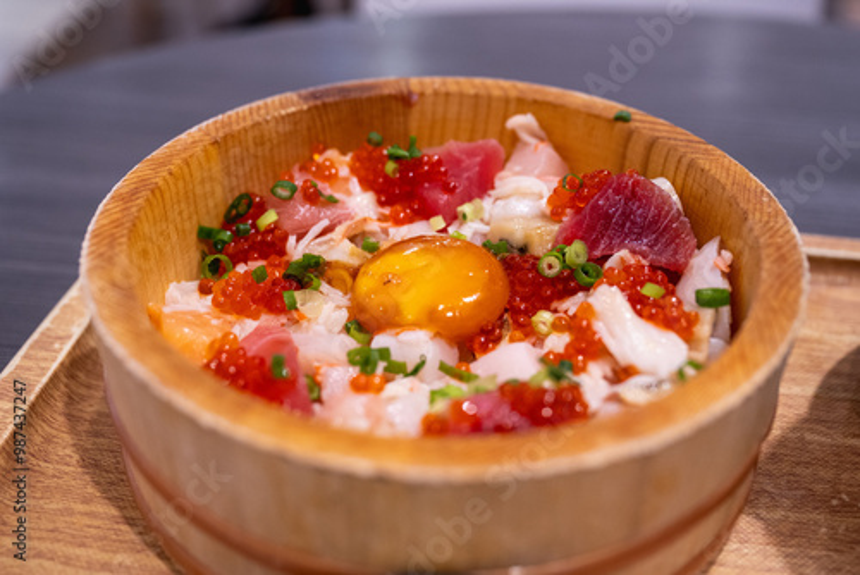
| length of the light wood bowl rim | 15.8 centimetres |
